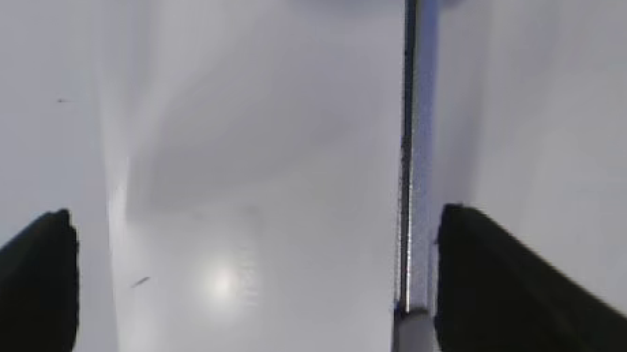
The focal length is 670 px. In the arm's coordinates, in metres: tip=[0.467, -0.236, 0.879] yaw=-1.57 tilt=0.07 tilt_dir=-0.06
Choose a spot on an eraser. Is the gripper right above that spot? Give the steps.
Eraser: at (251, 178)
Going straight down, the gripper lands at: (251, 186)
Error right in the image ≈ 0.000 m
Error up in the image ≈ 0.002 m
Image right, in the arm's axes = (cos(yaw), sin(yaw)) = (cos(-1.57), sin(-1.57)) = (0.001, -1.000)
Image up, in the arm's axes = (-sin(yaw), cos(yaw)) = (1.000, 0.001)
Move = error right · image right + error up · image up = 0.000 · (0.001, -1.000) + 0.002 · (1.000, 0.001) = (0.002, 0.000) m
Target = tip + move = (0.467, -0.236) + (0.002, 0.000) = (0.469, -0.236) m
Length of the move = √(0.002² + 0.000²) = 0.002 m
Lined up (within 0.02 m)? 0.002 < 0.02, so yes
